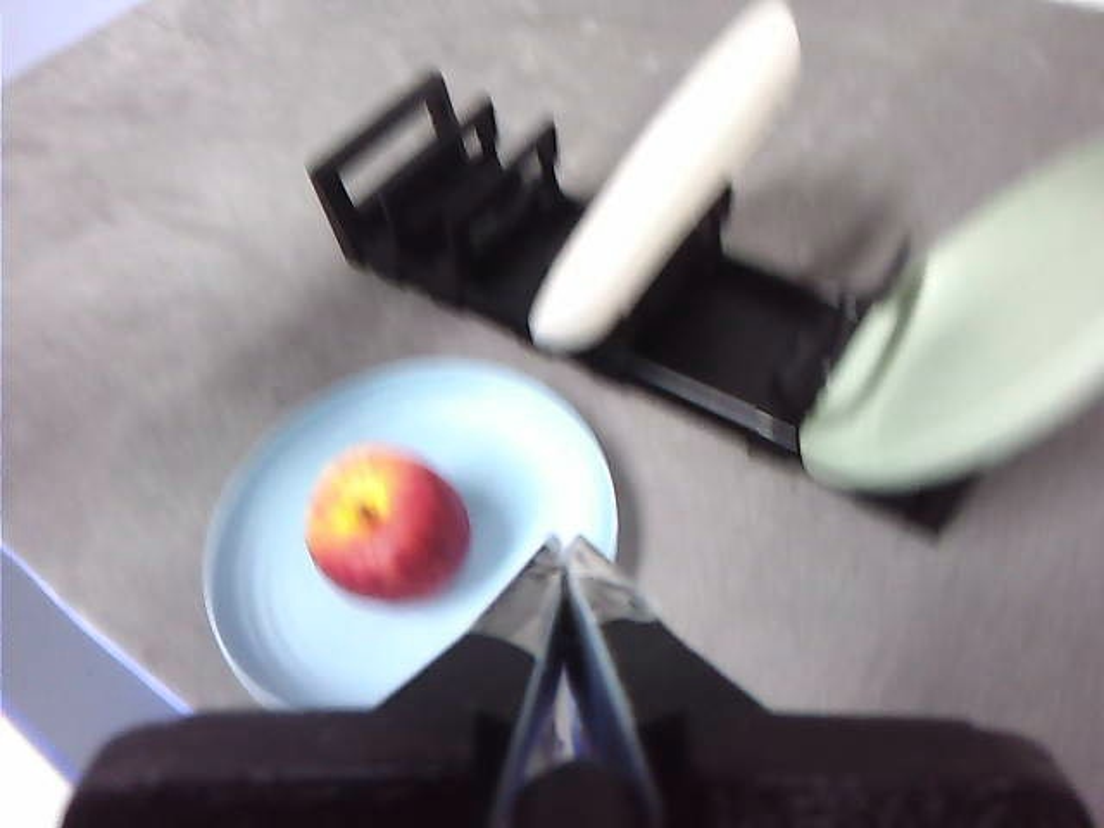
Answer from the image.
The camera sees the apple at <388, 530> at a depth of 32.8 centimeters.
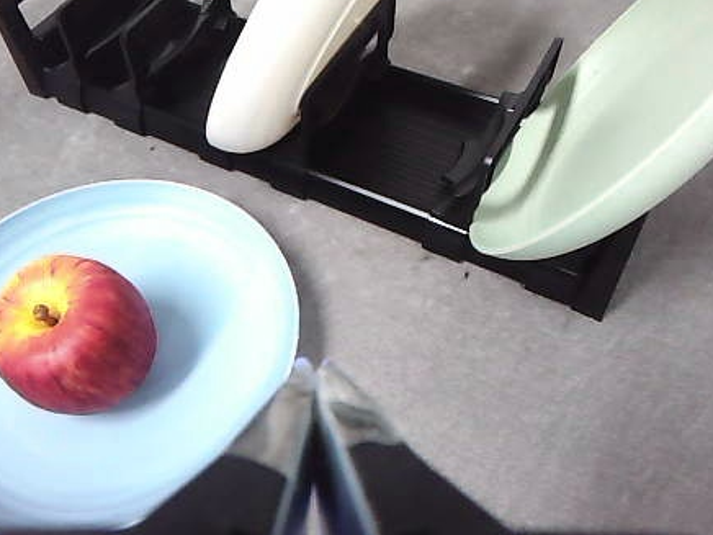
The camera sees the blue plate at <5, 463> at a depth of 34.5 centimeters.
